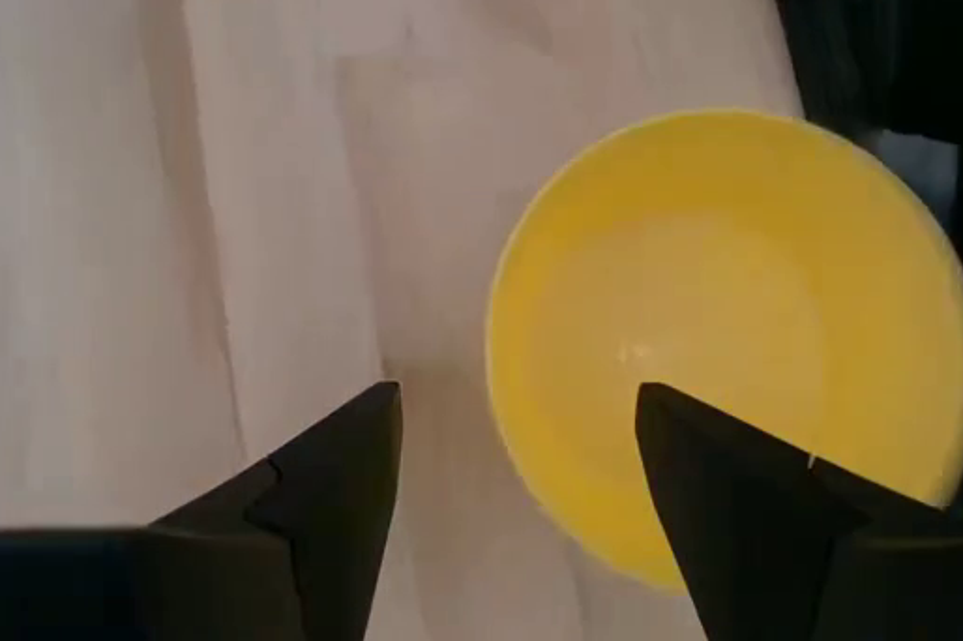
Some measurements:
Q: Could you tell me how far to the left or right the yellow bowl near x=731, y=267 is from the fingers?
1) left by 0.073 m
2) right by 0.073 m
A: 2) right by 0.073 m
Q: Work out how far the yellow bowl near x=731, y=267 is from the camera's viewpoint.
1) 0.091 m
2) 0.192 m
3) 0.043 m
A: 2) 0.192 m
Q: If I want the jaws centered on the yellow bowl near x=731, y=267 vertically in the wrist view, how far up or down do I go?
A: up by 0.002 m
